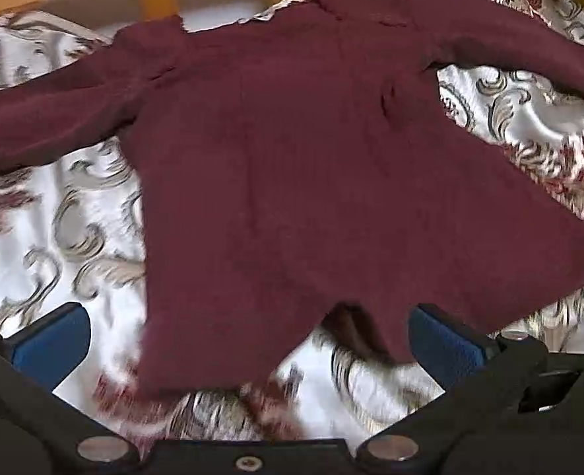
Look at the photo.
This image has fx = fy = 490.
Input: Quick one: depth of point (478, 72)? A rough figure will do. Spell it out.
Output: five hundred sixteen millimetres
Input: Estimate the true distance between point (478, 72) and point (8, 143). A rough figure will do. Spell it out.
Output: five hundred millimetres
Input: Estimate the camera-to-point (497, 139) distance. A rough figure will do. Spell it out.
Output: four hundred seventy-seven millimetres
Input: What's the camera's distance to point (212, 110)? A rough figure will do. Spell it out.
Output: four hundred seventy-four millimetres
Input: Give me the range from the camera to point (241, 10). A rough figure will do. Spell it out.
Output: six hundred sixty-six millimetres
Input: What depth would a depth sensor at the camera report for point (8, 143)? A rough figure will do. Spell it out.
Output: three hundred ninety-four millimetres
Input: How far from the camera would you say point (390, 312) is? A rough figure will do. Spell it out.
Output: three hundred twenty-one millimetres
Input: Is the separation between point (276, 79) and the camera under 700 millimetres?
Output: yes
